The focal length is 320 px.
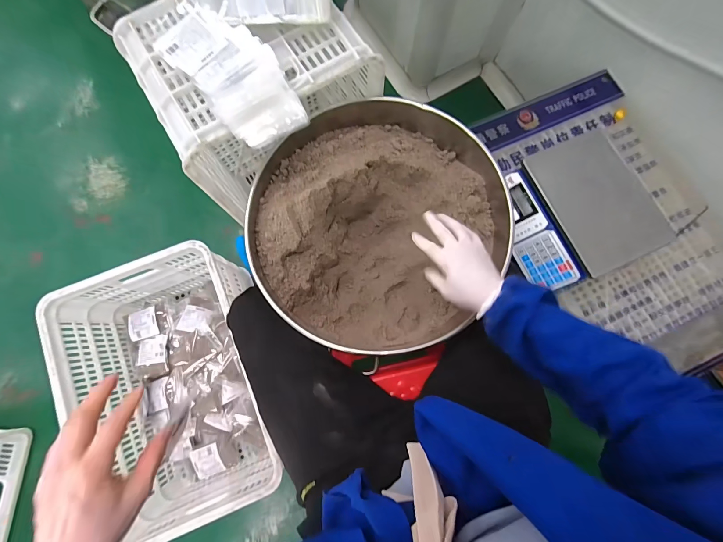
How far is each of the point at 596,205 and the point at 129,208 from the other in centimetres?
149.5

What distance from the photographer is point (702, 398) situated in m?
0.31

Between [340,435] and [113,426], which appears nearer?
[113,426]

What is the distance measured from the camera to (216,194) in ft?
2.23

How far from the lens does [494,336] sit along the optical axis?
0.44m

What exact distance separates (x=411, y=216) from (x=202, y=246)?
518 millimetres

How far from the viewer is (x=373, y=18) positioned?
1322 mm

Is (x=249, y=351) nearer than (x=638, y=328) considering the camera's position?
Yes

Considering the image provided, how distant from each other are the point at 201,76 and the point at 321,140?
0.25 meters

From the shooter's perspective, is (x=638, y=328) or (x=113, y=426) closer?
(x=113, y=426)

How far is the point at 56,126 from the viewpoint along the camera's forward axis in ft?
3.90

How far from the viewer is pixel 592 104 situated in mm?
924

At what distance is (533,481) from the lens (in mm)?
225

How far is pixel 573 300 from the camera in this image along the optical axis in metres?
0.79

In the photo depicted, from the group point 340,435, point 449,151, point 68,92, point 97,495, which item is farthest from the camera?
point 68,92

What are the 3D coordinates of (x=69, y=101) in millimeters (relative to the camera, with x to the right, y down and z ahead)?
(-1116, -649, 1214)

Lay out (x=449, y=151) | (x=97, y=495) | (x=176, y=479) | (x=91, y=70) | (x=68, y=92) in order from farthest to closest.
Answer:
(x=91, y=70) → (x=68, y=92) → (x=176, y=479) → (x=449, y=151) → (x=97, y=495)

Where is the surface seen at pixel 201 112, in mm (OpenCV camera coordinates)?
(-289, -286, 574)

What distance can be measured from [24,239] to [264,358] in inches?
49.31

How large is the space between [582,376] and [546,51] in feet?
4.02

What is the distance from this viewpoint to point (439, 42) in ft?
3.60

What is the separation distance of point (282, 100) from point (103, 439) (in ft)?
1.69

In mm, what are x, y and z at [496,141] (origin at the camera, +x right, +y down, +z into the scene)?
(373, -358, 878)
